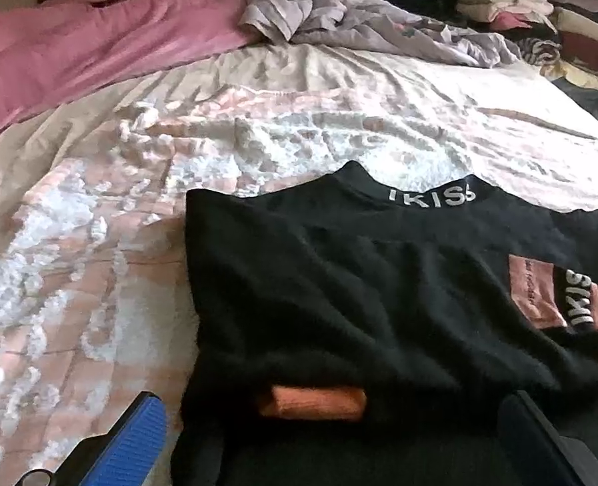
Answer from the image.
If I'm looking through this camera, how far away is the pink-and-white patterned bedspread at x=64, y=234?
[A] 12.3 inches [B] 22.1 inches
[A]
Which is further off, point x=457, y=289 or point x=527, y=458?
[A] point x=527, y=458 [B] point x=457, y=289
[B]
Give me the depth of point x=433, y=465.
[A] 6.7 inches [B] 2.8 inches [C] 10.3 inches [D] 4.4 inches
[A]
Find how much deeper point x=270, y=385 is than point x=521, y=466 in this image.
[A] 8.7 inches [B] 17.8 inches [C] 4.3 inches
[C]
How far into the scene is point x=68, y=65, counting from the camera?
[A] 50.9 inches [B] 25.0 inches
[B]
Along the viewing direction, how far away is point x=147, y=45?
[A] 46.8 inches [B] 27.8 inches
[B]
